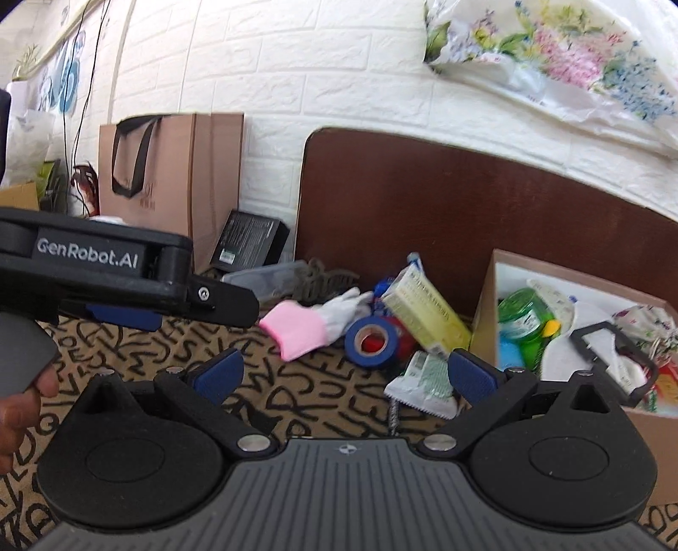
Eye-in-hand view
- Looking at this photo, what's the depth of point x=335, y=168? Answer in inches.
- 17.4 inches
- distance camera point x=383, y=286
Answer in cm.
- 41.5 centimeters
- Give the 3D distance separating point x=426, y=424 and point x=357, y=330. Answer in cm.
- 12.7 centimeters
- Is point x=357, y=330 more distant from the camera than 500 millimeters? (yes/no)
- no
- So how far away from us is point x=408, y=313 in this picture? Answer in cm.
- 32.1 centimeters
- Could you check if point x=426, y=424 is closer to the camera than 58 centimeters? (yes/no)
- yes
